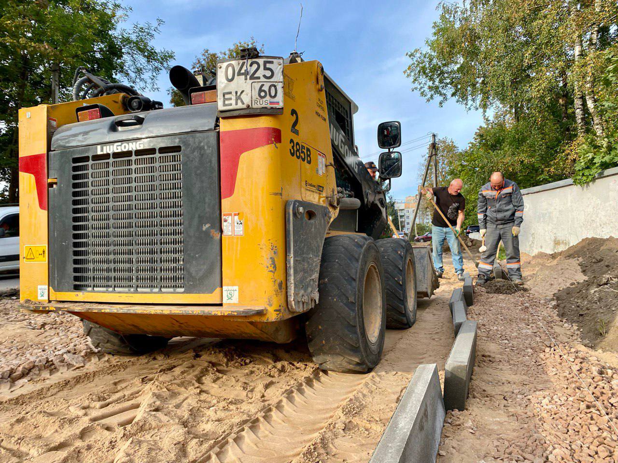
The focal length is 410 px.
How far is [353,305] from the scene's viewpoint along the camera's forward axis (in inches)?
125

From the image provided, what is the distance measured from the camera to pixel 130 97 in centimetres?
404

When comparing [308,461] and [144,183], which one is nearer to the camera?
[308,461]

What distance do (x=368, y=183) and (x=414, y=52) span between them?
2234 centimetres

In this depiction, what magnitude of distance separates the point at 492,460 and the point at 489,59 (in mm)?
17934

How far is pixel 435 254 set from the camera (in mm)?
8570

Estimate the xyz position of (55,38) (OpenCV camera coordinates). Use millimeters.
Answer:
(-7554, -5743, 12250)

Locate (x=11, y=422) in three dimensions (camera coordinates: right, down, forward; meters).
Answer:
(-1.92, 1.24, 2.66)

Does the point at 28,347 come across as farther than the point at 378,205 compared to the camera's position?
No

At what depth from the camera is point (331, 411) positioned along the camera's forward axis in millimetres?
2783

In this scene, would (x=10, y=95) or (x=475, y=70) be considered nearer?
(x=10, y=95)

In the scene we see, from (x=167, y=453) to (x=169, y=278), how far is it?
1.14 m

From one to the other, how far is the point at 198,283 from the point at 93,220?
3.35 ft

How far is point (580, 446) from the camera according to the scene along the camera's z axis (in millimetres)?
2008

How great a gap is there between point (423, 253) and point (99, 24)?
1424 centimetres

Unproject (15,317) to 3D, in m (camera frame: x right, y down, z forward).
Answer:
(-4.68, 1.37, 6.57)

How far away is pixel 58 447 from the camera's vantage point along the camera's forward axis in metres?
2.36

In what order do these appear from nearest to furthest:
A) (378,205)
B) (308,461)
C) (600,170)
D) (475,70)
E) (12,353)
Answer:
(308,461) → (12,353) → (378,205) → (600,170) → (475,70)

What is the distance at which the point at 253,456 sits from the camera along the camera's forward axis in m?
2.26

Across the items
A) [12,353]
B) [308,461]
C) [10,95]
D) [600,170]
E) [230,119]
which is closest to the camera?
[308,461]

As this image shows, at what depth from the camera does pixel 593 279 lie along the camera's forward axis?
5953mm

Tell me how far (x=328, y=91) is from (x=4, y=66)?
1326 cm

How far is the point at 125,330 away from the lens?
11.2 feet
